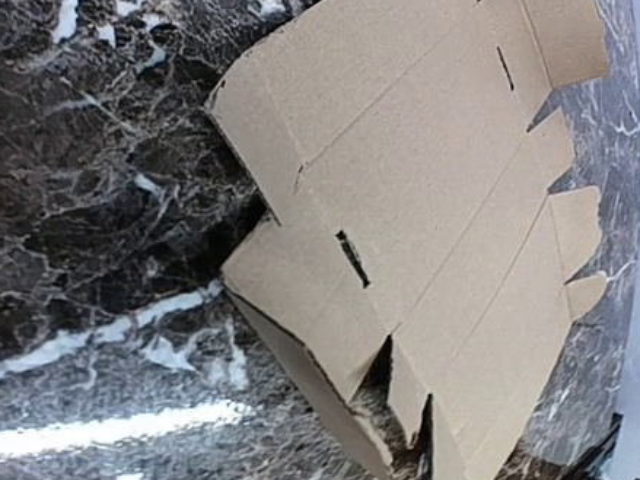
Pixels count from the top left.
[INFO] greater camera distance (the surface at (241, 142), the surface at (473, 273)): surface at (473, 273)
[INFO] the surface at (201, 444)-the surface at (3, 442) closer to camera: surface at (3, 442)
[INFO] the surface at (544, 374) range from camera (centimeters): 36
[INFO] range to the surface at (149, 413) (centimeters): 15
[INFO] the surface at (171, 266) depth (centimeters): 15
